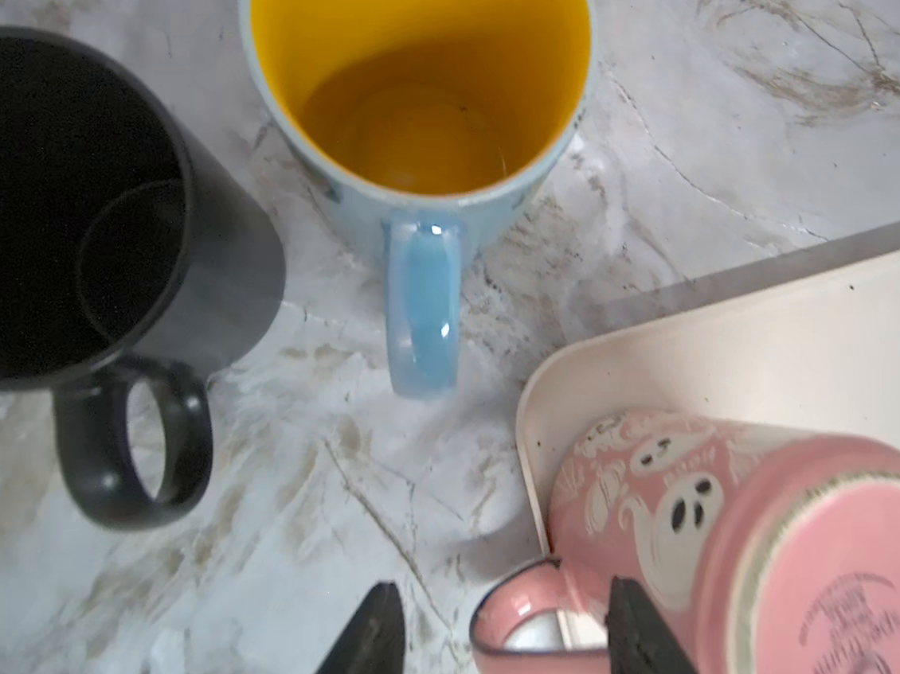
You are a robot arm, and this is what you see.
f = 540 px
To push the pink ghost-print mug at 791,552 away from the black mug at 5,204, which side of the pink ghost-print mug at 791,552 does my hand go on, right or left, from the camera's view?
Left.
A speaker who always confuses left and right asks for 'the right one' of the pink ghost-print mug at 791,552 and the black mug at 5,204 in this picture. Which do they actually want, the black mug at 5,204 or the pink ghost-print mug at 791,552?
The black mug.
